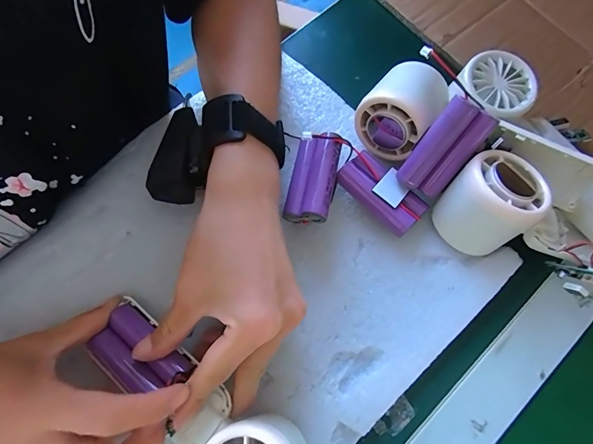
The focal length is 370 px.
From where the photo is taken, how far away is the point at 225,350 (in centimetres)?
19.9

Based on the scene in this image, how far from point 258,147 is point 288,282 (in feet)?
0.289

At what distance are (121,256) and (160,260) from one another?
0.090 ft

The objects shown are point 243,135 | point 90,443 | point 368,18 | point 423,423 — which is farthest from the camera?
point 368,18

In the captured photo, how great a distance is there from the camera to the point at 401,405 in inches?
10.04

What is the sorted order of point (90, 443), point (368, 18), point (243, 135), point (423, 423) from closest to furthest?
point (90, 443) < point (243, 135) < point (423, 423) < point (368, 18)

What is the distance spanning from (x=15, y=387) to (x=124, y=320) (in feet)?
0.222

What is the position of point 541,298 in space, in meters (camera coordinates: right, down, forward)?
(0.177, 0.055, 0.268)

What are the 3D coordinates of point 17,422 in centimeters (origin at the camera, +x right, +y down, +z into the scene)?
(-13.4, 9.6, 17.7)

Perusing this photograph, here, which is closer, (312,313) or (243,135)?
(243,135)

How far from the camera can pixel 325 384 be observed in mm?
249

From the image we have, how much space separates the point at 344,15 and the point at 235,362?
323mm

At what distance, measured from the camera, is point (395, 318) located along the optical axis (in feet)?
0.856

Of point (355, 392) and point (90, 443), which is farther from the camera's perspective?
point (355, 392)

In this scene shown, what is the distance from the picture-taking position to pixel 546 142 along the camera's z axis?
24.3 centimetres

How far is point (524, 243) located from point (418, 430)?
0.493 ft

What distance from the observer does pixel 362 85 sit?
0.332 meters

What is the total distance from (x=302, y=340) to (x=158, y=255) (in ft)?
0.395

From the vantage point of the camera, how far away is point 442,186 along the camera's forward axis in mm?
291

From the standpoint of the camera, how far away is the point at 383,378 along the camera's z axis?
0.825 ft

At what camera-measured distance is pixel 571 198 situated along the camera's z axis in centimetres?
25.5

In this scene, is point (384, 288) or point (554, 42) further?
point (554, 42)

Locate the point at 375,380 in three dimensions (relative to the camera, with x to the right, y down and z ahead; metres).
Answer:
(0.054, 0.107, 0.251)
